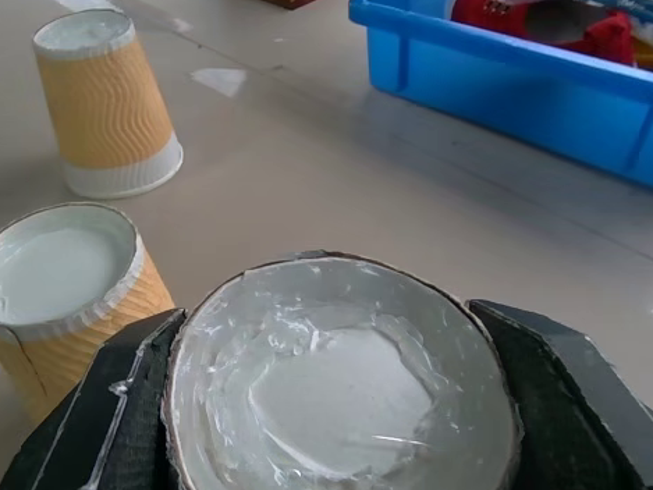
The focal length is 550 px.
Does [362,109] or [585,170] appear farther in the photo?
[362,109]

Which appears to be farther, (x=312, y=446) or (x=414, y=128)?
(x=414, y=128)

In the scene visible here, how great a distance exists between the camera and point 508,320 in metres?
0.092

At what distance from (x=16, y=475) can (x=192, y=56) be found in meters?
0.423

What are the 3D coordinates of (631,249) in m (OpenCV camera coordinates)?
(0.151, 0.003, 0.287)

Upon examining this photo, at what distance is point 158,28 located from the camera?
474mm

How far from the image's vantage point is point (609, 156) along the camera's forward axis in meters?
0.310

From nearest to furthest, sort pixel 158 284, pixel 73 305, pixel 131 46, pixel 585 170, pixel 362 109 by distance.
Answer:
pixel 73 305 → pixel 158 284 → pixel 131 46 → pixel 585 170 → pixel 362 109

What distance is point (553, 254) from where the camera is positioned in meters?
0.284

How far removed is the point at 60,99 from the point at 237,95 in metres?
0.145

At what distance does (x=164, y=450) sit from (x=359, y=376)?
32 mm

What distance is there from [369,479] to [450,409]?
0.054 feet

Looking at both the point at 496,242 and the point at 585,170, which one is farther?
the point at 585,170

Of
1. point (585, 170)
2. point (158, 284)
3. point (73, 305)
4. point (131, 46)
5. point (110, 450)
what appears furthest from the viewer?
point (585, 170)

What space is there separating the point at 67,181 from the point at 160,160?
5.9cm

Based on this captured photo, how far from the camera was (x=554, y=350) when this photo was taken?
79mm

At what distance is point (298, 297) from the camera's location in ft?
0.312

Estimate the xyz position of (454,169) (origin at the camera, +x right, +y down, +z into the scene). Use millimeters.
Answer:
(74, -44, 331)

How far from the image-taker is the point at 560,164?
333 mm

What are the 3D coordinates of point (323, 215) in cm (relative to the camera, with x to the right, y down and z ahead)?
(-0.2, -1.6, 30.3)

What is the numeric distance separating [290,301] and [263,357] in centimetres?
1.2

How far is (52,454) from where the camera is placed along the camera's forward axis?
5.9 cm

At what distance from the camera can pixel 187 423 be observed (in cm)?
7.4
